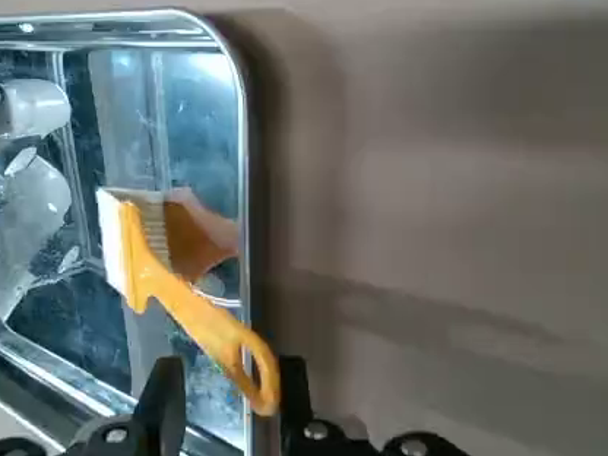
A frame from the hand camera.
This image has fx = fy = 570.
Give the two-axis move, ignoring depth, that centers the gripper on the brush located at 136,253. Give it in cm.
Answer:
left: 3, up: 3
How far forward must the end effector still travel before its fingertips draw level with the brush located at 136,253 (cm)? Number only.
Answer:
4
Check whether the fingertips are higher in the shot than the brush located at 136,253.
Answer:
no
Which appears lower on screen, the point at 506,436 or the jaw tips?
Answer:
the point at 506,436
